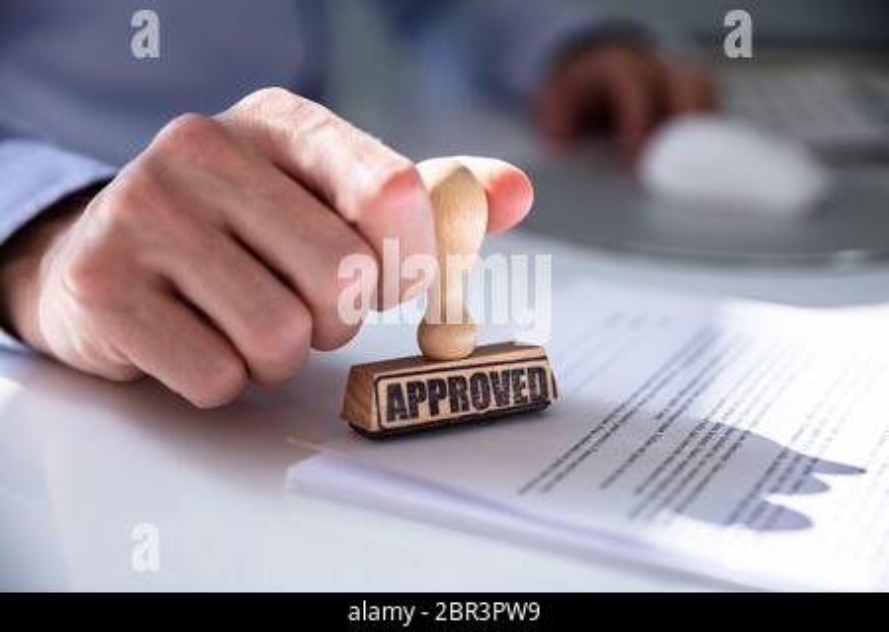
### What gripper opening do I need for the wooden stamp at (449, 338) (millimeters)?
60 millimeters

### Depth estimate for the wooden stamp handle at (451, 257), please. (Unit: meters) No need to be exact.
0.56 meters

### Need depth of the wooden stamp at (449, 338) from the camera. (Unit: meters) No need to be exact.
0.58 meters

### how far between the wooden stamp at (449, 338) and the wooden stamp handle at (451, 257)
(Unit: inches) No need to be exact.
1 inch

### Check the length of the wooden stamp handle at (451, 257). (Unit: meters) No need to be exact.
0.06 meters

